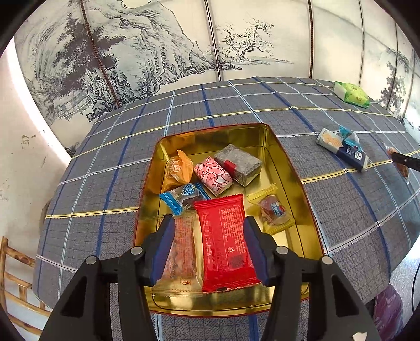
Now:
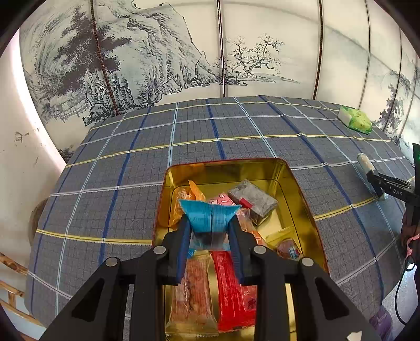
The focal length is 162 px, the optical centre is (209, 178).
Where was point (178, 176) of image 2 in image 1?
[170, 148]
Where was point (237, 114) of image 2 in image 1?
[229, 95]
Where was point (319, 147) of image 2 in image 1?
[312, 118]
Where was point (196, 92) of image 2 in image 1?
[192, 80]
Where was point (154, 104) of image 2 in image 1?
[153, 94]
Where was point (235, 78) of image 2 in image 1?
[229, 63]
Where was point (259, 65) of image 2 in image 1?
[251, 49]
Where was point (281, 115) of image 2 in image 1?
[273, 92]
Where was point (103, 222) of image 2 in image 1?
[104, 197]
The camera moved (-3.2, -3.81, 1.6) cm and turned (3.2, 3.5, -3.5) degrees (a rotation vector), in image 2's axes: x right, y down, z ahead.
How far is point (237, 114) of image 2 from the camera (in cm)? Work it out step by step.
In image 1: (229, 95)
Lens distortion: too large to triangulate
Estimated depth ≈ 43.8 cm
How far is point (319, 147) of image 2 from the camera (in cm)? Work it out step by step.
In image 1: (312, 118)
Lens distortion: too large to triangulate
Estimated depth ≈ 32.1 cm
